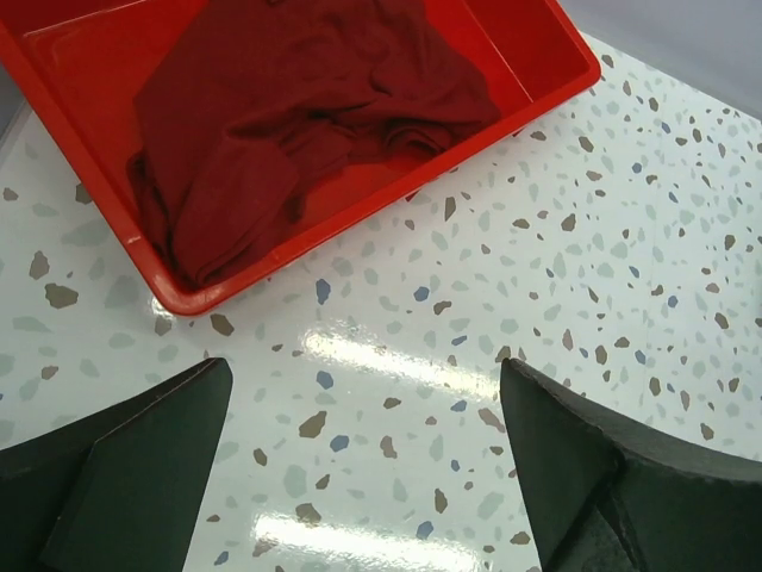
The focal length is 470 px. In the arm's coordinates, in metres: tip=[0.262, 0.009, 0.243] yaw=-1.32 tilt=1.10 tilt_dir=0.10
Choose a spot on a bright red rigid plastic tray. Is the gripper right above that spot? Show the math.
Bright red rigid plastic tray: pixel (374, 205)
Where the gripper would land: (292, 387)
Gap right in the picture ≈ 0.045 m
Gap up in the picture ≈ 0.127 m
Picture right, in the arm's axes = (cos(yaw), sin(yaw)) = (cos(-1.32), sin(-1.32)) = (0.248, -0.969)
Picture up, in the arm's axes = (-sin(yaw), cos(yaw)) = (0.969, 0.248)
Move = gap right × picture right + gap up × picture up = 0.045 × (0.248, -0.969) + 0.127 × (0.969, 0.248) = (0.134, -0.012) m
Target = tip + move = (0.262, 0.009) + (0.134, -0.012) = (0.396, -0.003) m
Length of the move = √(0.134² + (-0.012)²) = 0.135 m
Lined up (within 0.02 m)? 0.135 ≥ 0.02, so no
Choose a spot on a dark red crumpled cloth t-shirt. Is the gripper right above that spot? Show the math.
Dark red crumpled cloth t-shirt: pixel (298, 119)
Where the gripper would land: (292, 387)
Gap right in the picture ≈ -0.010 m
Gap up in the picture ≈ 0.207 m
Picture right, in the arm's axes = (cos(yaw), sin(yaw)) = (cos(-1.32), sin(-1.32)) = (0.248, -0.969)
Picture up, in the arm's axes = (-sin(yaw), cos(yaw)) = (0.969, 0.248)
Move = gap right × picture right + gap up × picture up = -0.010 × (0.248, -0.969) + 0.207 × (0.969, 0.248) = (0.198, 0.061) m
Target = tip + move = (0.262, 0.009) + (0.198, 0.061) = (0.460, 0.070) m
Length of the move = √(0.198² + 0.061²) = 0.207 m
Lined up (within 0.02 m)? 0.207 ≥ 0.02, so no
